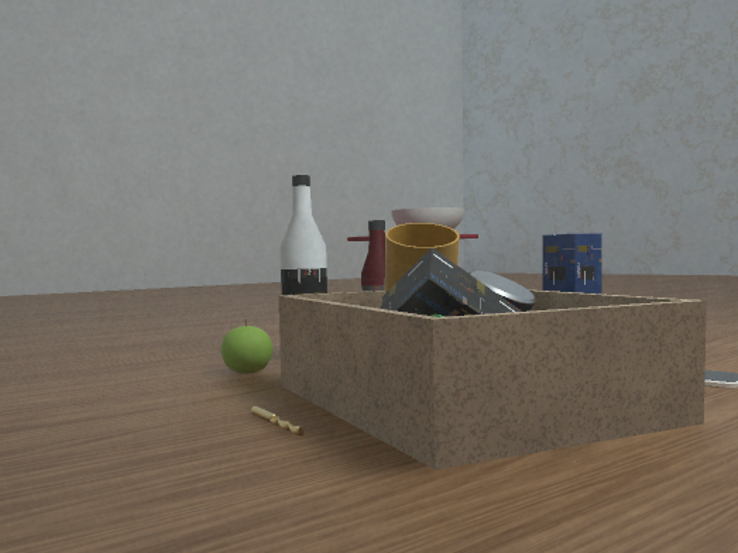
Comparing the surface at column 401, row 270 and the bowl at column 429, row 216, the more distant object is the bowl at column 429, row 216.
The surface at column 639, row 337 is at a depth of 62cm.
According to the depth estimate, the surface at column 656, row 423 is 64cm from the camera.
